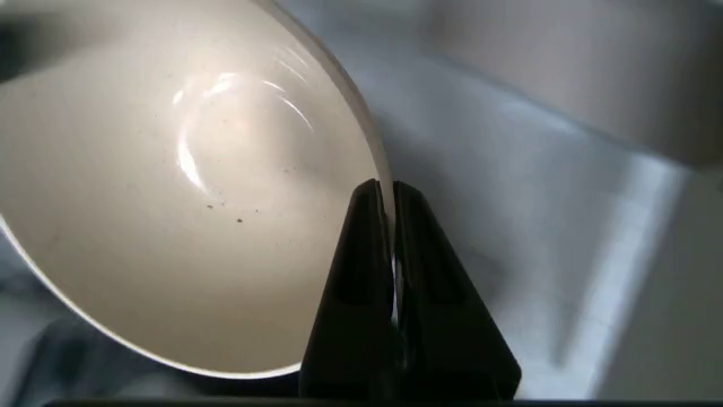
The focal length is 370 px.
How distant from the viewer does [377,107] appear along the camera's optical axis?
670mm

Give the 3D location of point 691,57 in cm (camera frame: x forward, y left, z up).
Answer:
(47.0, -41.5, 18.6)

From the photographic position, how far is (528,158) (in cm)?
63.1

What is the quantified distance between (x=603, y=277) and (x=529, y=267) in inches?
4.53

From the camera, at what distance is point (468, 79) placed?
0.645 m

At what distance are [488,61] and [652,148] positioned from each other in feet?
0.826

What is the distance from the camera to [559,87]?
1.698 feet

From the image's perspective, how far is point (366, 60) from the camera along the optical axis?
67.4cm

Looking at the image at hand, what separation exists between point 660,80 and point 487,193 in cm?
27.6

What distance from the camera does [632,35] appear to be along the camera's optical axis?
48.2 cm

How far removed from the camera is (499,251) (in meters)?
0.642

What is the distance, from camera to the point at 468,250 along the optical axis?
2.140 ft

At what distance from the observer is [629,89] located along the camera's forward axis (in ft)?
1.617

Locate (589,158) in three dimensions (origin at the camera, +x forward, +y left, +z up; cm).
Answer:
(61.2, -37.3, 7.4)

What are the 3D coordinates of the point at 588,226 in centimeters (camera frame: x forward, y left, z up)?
(61.3, -37.1, -3.8)

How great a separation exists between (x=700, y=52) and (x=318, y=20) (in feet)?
1.803

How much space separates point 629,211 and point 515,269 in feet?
0.657

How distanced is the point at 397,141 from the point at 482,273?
10.88 inches
